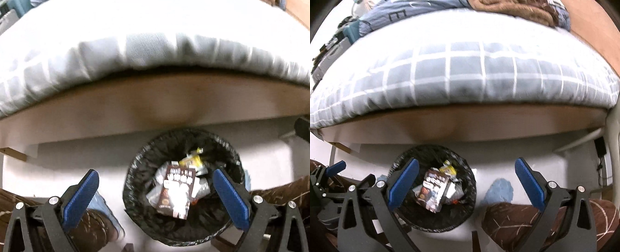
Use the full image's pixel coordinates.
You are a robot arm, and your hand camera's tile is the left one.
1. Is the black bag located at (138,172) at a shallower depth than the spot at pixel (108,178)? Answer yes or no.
yes
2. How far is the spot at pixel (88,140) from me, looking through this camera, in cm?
Approximately 59.5 cm.
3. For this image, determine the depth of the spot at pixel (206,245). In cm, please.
Around 40.2 cm.
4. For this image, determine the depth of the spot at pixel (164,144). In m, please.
The depth is 0.330 m.
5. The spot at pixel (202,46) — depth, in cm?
The spot at pixel (202,46) sits about 12.1 cm away.
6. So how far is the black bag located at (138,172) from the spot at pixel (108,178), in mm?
Approximately 302 mm.
